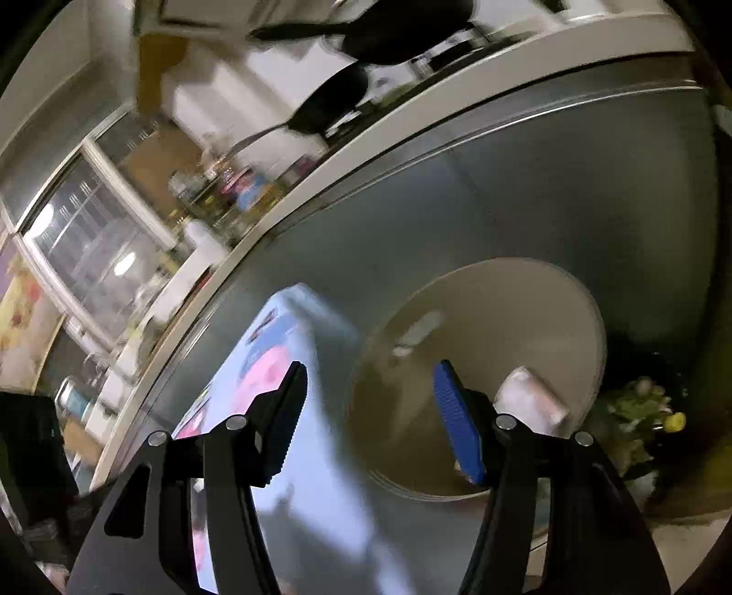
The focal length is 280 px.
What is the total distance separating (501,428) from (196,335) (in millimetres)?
939

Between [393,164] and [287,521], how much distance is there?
1.527 ft

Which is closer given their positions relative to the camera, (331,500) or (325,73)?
(331,500)

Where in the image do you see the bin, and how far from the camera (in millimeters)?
(527, 311), 236 millimeters

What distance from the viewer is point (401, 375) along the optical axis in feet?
0.954

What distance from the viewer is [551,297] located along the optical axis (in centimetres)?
20.0

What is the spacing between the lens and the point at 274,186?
42.94 inches

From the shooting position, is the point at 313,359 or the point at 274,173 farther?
the point at 274,173

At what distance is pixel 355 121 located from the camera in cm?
67.2

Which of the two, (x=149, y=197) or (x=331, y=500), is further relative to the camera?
(x=149, y=197)

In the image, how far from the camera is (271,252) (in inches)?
37.13

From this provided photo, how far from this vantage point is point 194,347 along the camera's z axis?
78.6cm

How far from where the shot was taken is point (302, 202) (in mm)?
629

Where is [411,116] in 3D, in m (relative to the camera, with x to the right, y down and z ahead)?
(0.057, -0.234, 0.305)

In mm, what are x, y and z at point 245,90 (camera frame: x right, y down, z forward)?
(-546, -934, 914)

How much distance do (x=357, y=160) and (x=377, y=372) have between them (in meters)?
0.339

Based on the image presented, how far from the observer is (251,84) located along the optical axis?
0.902 m

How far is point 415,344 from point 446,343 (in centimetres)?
3.6

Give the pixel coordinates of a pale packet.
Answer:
[531, 398]

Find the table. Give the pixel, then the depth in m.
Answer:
(321, 458), 0.180 m
